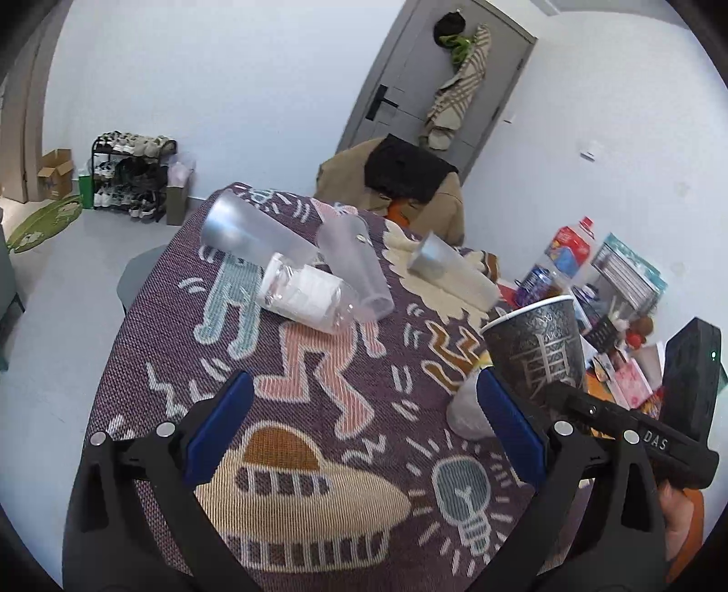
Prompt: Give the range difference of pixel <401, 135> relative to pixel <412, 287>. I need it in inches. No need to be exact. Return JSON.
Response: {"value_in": 42}

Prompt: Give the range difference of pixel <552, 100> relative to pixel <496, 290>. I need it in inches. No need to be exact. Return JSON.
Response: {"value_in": 20}

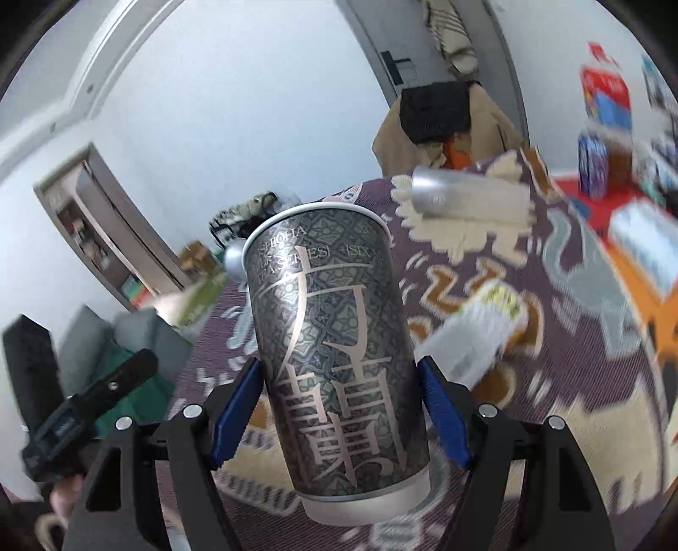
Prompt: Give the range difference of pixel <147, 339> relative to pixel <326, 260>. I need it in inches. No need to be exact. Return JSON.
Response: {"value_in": 44}

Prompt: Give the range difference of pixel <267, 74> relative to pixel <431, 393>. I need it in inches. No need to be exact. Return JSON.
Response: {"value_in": 44}

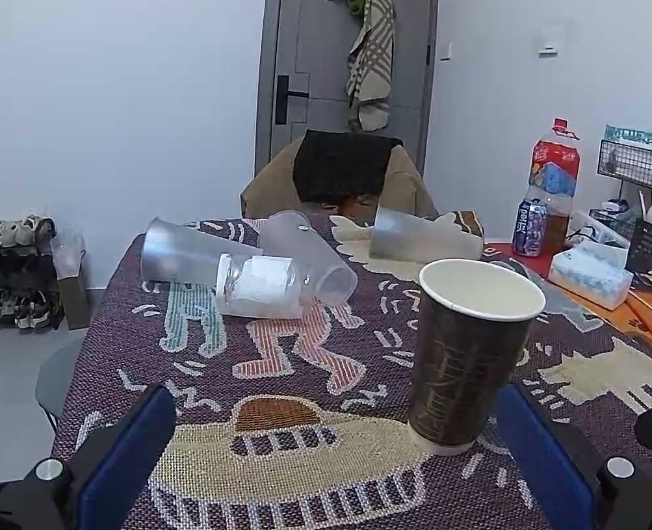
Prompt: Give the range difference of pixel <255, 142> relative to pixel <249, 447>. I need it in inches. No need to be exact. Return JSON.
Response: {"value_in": 62}

